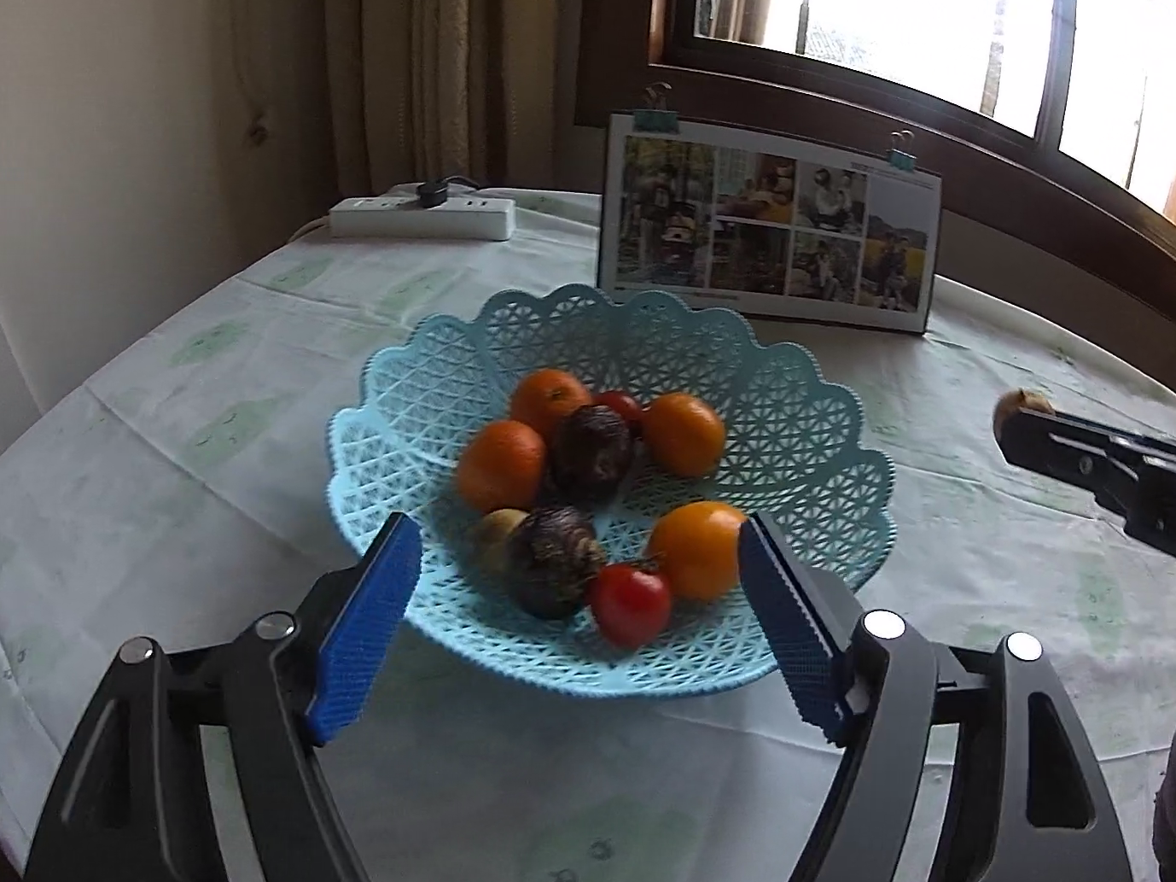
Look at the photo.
Prompt: will need to grip the small dark purple fruit seen at (554, 548), how wide is it
Response: 31 mm.

Prompt: depth of the pale blue lattice basket
Response: 222 mm.

Prompt: Measure how far the small dark purple fruit seen at (554, 548) and the pale blue lattice basket seen at (795, 459) are from each other.
Response: 123 mm.

